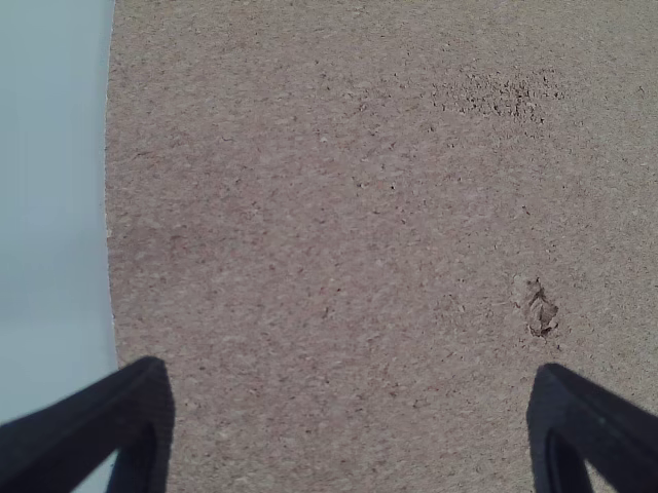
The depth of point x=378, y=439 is 144 millimetres.
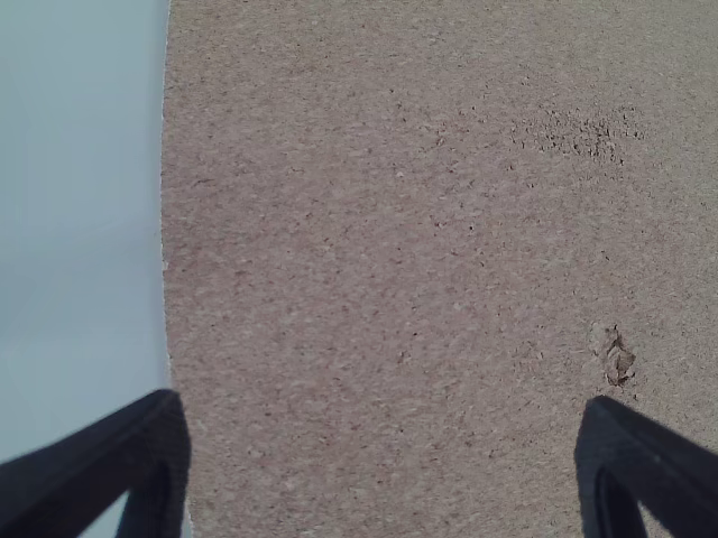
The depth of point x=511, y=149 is 175 millimetres.
